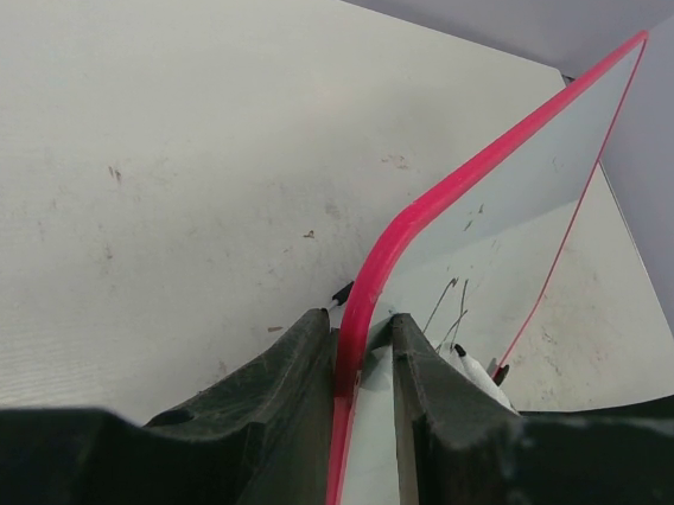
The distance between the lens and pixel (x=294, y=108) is 19.2in.
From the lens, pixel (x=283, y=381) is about 3.6in away.
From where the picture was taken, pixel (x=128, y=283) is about 13.5in away.
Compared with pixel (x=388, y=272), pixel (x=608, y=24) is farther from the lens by 26.8in.
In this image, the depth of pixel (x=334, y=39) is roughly 22.0in.
